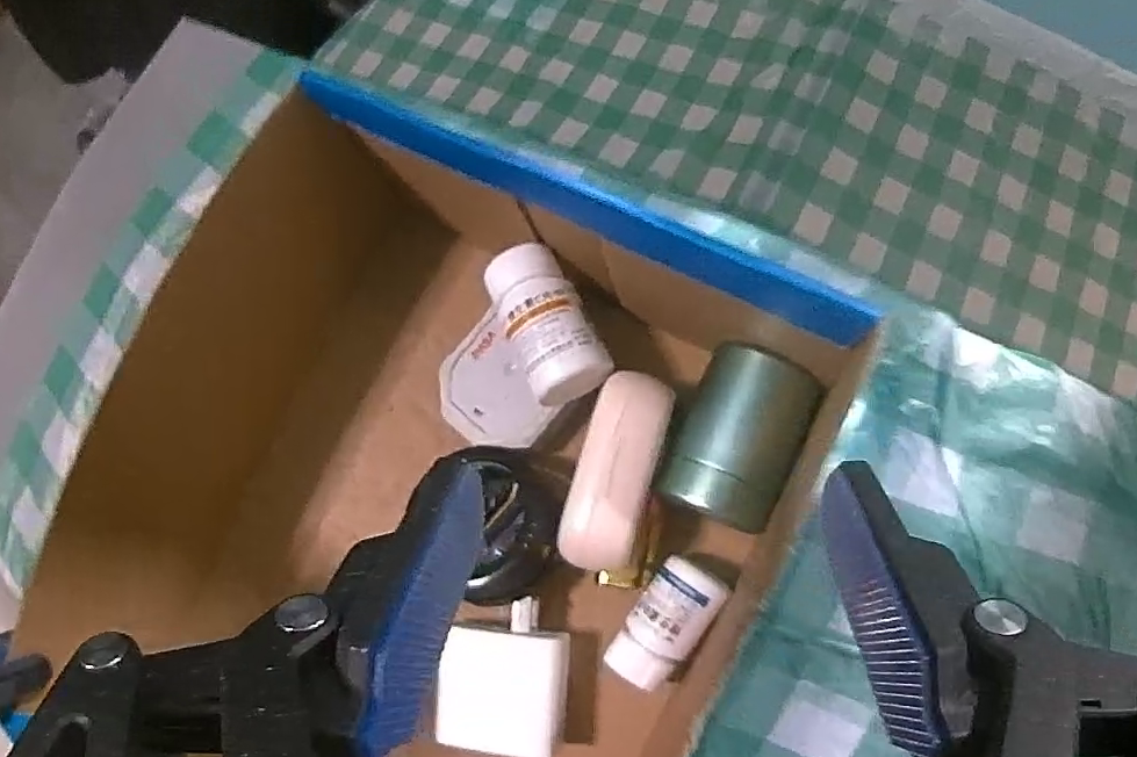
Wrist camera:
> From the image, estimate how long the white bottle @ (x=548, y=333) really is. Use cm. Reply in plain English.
At full length, the white bottle @ (x=548, y=333) measures close to 6.2 cm.
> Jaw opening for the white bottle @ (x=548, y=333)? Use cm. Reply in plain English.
Side to side, the width of the white bottle @ (x=548, y=333) is about 3.0 cm.
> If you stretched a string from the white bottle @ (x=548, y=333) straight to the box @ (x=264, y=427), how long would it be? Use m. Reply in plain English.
The distance from the white bottle @ (x=548, y=333) to the box @ (x=264, y=427) is 0.155 m.
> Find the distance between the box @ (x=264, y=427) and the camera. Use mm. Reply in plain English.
The range from the camera to the box @ (x=264, y=427) is 293 mm.
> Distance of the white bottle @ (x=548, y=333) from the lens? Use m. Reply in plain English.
The camera sees the white bottle @ (x=548, y=333) at a depth of 0.255 m.
